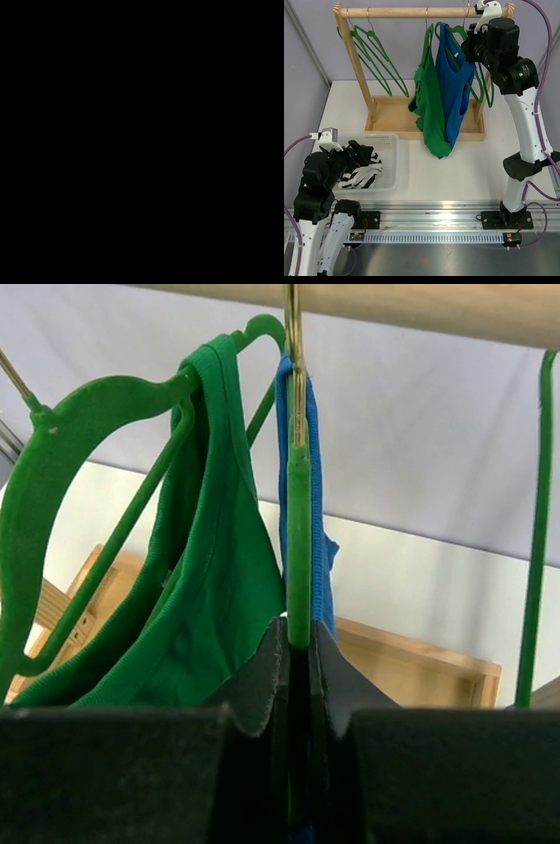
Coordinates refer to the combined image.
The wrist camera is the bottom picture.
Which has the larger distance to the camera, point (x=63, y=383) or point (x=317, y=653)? point (x=63, y=383)
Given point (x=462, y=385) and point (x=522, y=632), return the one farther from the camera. point (x=522, y=632)
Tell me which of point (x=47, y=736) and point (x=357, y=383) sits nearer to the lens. point (x=47, y=736)
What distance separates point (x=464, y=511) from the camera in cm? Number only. 59.9
